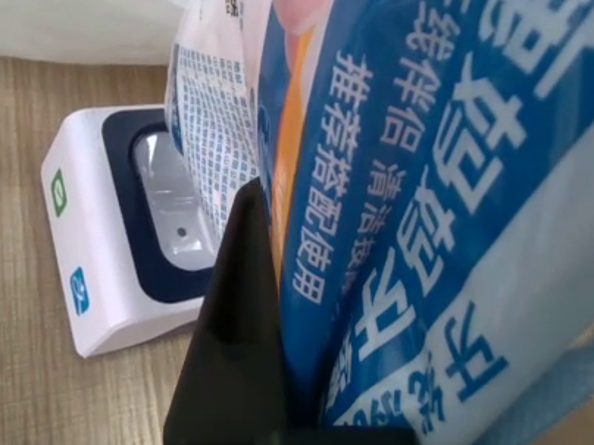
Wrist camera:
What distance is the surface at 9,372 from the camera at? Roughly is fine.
18 cm, roughly.

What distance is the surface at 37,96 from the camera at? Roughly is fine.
24 cm, roughly.

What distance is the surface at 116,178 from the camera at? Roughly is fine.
19 cm, roughly.

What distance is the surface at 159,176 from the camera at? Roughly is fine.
19 cm, roughly.

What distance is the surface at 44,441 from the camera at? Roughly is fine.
18 cm, roughly.

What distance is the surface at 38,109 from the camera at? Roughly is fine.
24 cm, roughly.

